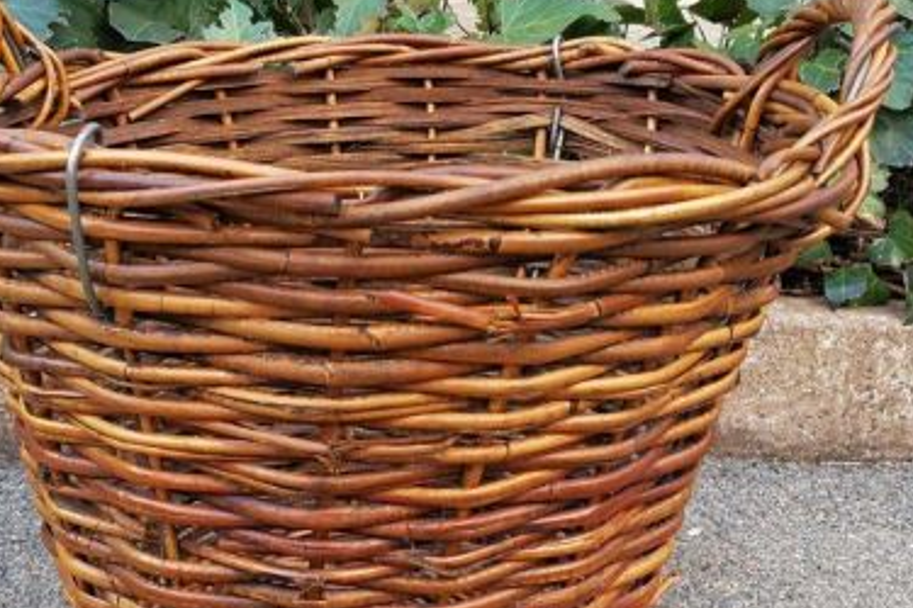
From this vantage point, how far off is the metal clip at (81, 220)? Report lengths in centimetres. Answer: 102.7 centimetres
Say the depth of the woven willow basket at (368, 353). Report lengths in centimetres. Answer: 105.1 centimetres
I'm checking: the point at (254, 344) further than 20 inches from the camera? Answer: yes
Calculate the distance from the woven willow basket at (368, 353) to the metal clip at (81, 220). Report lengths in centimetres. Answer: 17.1 centimetres
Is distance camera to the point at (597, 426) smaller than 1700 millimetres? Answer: yes
